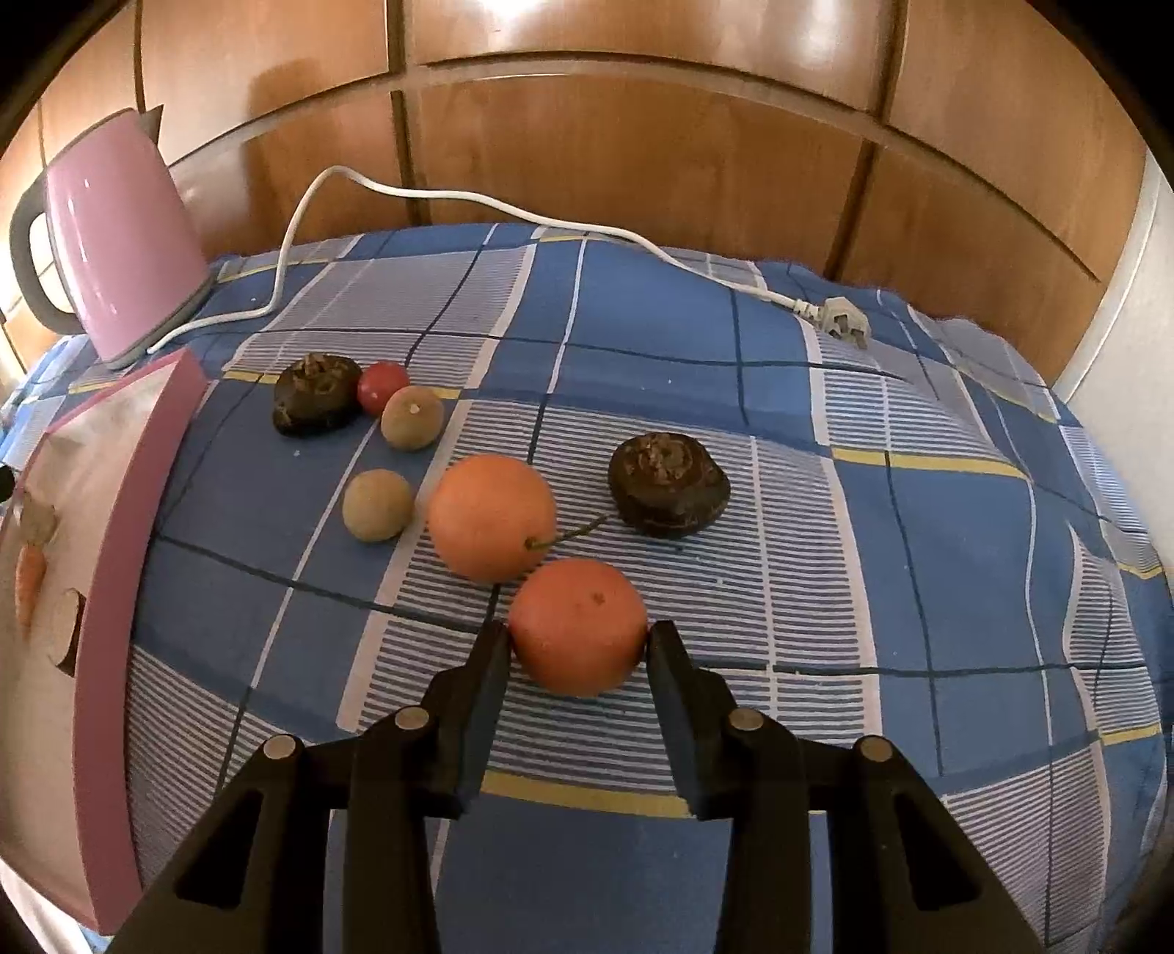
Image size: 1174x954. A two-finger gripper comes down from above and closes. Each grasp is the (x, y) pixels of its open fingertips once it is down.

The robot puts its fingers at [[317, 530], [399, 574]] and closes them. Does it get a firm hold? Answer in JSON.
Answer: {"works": false, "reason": "slips"}

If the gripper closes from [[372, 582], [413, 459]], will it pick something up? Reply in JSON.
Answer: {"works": true}

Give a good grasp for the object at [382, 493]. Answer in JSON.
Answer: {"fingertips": [[325, 546], [440, 483]]}

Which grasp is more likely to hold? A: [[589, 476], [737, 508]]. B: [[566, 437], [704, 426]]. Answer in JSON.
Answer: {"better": "A", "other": "misses"}

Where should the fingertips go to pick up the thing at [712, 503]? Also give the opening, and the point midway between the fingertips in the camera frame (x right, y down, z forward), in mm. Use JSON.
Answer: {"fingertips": [[580, 466], [748, 523]], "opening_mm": 67, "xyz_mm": [32, -7, 164]}

